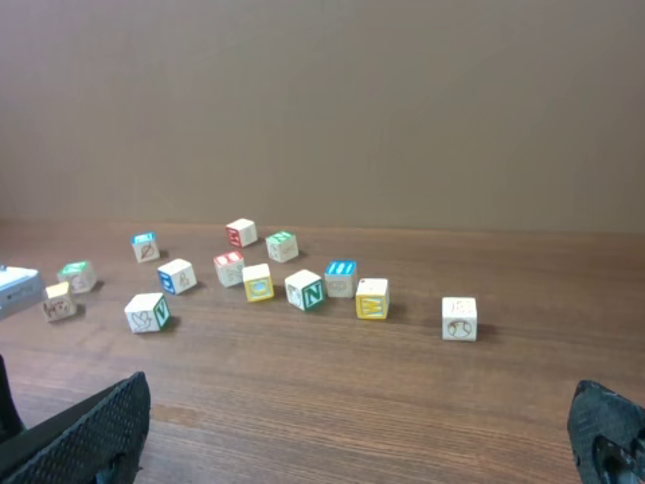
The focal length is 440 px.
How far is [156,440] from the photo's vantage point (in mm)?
337

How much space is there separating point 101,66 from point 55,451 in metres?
0.76

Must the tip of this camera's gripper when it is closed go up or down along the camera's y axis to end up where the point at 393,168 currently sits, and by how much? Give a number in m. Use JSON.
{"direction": "up", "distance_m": 0.138}

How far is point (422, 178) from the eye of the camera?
0.60 metres

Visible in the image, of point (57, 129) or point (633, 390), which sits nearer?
point (633, 390)

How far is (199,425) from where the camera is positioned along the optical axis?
34.4cm

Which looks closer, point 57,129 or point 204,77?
point 204,77

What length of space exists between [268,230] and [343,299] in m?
0.25

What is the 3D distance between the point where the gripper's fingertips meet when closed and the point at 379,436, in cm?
24.2

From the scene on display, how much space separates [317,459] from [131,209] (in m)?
0.64

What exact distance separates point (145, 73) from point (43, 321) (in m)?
0.38

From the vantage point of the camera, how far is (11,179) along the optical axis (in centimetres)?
86.7

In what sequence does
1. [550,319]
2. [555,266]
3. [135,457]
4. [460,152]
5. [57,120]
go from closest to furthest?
[135,457], [550,319], [555,266], [460,152], [57,120]

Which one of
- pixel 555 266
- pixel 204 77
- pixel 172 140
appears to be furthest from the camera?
pixel 172 140

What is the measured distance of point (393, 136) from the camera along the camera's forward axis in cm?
59.2

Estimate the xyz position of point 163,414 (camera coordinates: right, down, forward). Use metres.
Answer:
(-0.127, 0.139, 0.361)

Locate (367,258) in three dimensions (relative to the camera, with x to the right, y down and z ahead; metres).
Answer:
(0.060, 0.022, 0.567)

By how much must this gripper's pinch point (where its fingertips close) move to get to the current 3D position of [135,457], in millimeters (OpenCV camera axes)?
(-47, 10, -1)

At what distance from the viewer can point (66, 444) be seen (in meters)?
0.07

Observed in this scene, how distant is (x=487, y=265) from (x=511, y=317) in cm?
11.0

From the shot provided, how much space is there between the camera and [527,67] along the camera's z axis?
1.647 ft

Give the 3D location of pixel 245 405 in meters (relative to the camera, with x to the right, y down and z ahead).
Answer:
(-0.061, 0.132, 0.358)

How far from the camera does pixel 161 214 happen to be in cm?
78.6

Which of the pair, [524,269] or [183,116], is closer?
[524,269]

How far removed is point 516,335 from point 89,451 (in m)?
0.38

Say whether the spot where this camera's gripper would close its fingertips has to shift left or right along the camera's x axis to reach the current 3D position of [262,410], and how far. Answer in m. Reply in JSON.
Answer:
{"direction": "left", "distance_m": 0.054}

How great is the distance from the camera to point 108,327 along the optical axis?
495 millimetres
